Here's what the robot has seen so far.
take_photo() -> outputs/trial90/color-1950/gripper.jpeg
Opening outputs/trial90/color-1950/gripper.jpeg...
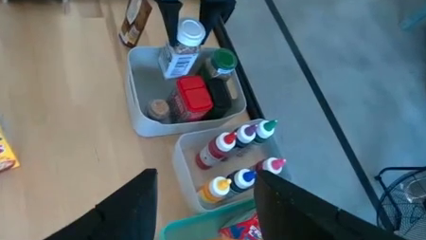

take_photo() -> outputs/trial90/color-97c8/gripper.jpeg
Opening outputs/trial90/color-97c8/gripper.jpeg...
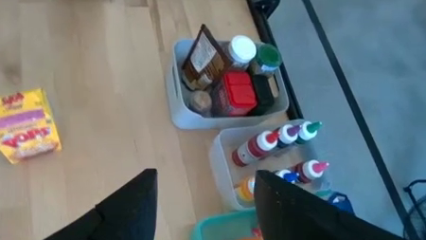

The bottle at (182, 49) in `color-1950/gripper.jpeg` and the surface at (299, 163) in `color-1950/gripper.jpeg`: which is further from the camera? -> Farther: the surface at (299, 163) in `color-1950/gripper.jpeg`
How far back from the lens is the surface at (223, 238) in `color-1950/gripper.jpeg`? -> About 15.3 inches.
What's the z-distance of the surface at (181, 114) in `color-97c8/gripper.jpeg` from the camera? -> The depth is 19.2 inches.
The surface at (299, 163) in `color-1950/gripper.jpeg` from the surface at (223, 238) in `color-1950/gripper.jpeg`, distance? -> I'd say 56.9 inches.
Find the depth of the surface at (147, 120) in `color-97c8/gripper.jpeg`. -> The camera is 20.3 inches from the surface at (147, 120) in `color-97c8/gripper.jpeg`.
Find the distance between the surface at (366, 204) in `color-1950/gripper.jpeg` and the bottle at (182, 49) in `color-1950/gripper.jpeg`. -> About 68.7 inches.
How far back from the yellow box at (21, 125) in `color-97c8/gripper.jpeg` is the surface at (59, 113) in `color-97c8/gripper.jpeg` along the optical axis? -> Estimated 5.2 inches.
